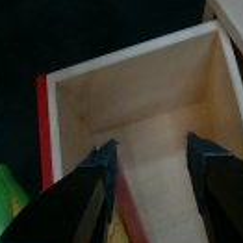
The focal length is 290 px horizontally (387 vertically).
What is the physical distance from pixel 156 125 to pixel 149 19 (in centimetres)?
9.2

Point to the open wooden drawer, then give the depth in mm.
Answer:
(180,103), 255 mm

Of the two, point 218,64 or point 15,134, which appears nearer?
point 218,64

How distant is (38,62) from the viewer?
0.303 meters

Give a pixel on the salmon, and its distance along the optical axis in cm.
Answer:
[134,228], 22.6 cm

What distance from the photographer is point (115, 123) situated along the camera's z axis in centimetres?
25.8

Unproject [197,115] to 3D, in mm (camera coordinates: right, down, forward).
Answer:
(69, -4, 259)

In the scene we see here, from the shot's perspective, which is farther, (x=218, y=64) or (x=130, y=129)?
(x=130, y=129)

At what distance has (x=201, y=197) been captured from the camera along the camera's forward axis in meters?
0.125

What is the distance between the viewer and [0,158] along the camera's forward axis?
27.3 cm

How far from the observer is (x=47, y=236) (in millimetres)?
76

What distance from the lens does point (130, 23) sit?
304 millimetres

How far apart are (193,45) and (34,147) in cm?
16.1

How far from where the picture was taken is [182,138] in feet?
0.836

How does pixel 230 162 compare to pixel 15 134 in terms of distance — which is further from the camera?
pixel 15 134

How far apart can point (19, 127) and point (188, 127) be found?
15.8 centimetres

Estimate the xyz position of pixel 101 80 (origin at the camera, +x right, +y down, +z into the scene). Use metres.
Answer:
(-0.014, -0.021, 0.203)

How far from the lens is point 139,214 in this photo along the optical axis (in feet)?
0.783

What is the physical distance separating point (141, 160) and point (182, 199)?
0.140 feet
